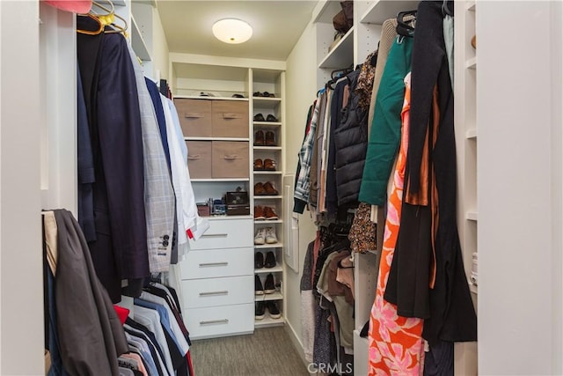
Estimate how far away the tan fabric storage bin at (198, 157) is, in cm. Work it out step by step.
Edges: (198, 140), (199, 179)
Actual span across the line of sight ≈ 33.1 cm
Span in pixels = √((199 - 198)² + (179 - 140)²) = 39 px
Focal length ≈ 290 px
Distance from the camera = focal length · actual span / span in pixels = 290 · 33.1 / 39 = 246.1 cm
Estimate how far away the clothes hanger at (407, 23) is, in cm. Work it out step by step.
Edges: (406, 11), (406, 36)
Actual span across the line of sight ≈ 8.4 cm
Span in pixels = 36 - 11 = 25 px
Distance from the camera = focal length · actual span / span in pixels = 290 · 8.4 / 25 = 97.4 cm
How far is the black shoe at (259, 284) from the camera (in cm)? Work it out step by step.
Edges: (258, 274), (258, 295)
Actual span across the line of sight ≈ 19.5 cm
Span in pixels = 295 - 274 = 21 px
Distance from the camera = focal length · actual span / span in pixels = 290 · 19.5 / 21 = 269.3 cm
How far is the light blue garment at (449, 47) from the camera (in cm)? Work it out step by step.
Edges: (451, 16), (451, 88)
Actual span across the line of sight ≈ 20.1 cm
Span in pixels = 88 - 16 = 72 px
Distance from the camera = focal length · actual span / span in pixels = 290 · 20.1 / 72 = 81.0 cm
